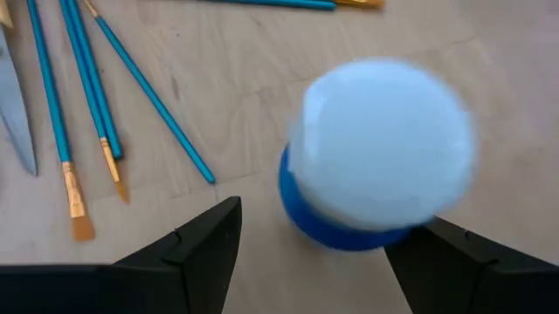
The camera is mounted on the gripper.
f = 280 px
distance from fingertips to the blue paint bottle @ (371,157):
0.052 meters
